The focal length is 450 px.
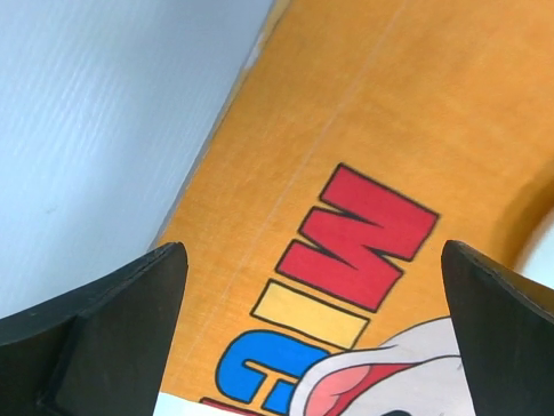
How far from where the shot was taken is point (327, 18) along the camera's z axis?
0.694 feet

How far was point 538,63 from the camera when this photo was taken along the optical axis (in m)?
0.23

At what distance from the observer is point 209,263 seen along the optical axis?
25.5 centimetres

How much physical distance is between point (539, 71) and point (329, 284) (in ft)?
0.56

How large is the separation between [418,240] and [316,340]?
90mm

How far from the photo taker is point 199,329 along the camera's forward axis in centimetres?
27.2

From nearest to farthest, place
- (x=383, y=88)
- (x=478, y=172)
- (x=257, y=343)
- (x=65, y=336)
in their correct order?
1. (x=65, y=336)
2. (x=383, y=88)
3. (x=478, y=172)
4. (x=257, y=343)

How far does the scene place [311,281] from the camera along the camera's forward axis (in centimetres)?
26.8

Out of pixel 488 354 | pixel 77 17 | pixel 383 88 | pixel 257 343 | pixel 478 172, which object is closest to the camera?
pixel 488 354

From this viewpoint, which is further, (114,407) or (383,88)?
(383,88)

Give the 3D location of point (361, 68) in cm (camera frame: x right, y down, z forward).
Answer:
(4.3, -7.1, 22.2)

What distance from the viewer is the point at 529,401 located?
0.09 metres

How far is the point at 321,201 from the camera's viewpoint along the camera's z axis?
24.7 centimetres

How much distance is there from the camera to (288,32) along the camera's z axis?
21.2cm

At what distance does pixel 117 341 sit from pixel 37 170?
157 mm

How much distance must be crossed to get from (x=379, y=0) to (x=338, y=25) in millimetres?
23

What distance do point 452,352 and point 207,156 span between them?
213 millimetres

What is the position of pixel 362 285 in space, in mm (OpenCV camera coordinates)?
(53, 47, 272)

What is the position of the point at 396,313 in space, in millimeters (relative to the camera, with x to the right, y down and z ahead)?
(77, 68, 284)

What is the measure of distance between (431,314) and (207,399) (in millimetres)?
155

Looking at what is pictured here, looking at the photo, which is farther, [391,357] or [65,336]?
[391,357]

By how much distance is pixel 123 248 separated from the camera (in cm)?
24.8
